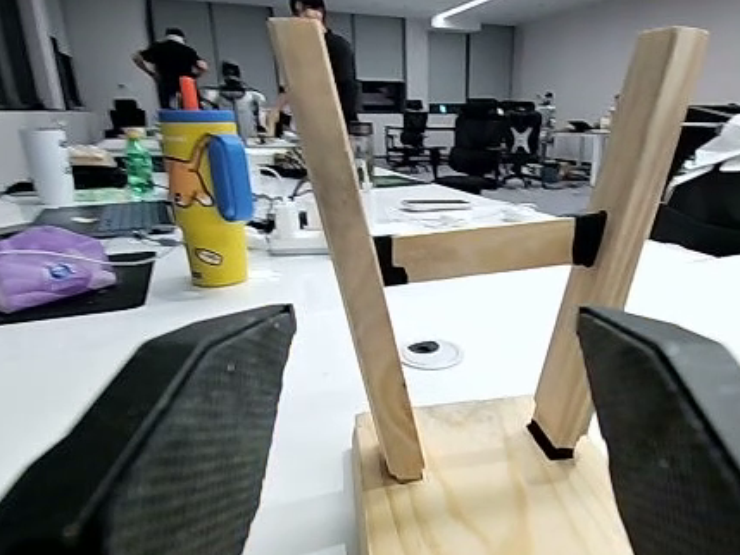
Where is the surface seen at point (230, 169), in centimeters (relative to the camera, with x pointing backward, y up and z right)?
(-60.9, 12.1, -15.4)

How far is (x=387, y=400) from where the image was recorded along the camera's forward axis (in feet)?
0.81

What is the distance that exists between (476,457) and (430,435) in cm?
3.2

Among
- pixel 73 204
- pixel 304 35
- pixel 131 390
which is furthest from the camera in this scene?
pixel 73 204

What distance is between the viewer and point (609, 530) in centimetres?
22.2

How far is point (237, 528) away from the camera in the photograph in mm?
79

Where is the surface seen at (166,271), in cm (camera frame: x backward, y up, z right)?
(-75.9, 0.8, -27.7)

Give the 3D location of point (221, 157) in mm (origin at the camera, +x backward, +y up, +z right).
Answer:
(-607, 133, -163)

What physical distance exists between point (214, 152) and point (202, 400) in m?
0.58

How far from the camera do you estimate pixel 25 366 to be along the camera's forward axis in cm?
47.7

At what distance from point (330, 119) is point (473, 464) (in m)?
0.18

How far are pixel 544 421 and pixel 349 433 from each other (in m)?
0.13

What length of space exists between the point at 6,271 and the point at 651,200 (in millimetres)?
623

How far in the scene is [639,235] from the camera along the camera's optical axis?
25.0 cm

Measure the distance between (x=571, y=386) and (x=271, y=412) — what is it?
8.44 inches

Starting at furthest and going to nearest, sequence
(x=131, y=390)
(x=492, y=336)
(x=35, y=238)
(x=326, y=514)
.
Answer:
(x=35, y=238), (x=492, y=336), (x=326, y=514), (x=131, y=390)

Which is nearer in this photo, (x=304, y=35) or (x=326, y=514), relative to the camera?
(x=304, y=35)

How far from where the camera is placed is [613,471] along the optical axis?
8.2cm

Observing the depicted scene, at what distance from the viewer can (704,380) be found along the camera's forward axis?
0.201ft

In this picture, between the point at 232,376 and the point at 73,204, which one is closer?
the point at 232,376

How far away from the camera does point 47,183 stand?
1265 millimetres

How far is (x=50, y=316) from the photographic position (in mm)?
594
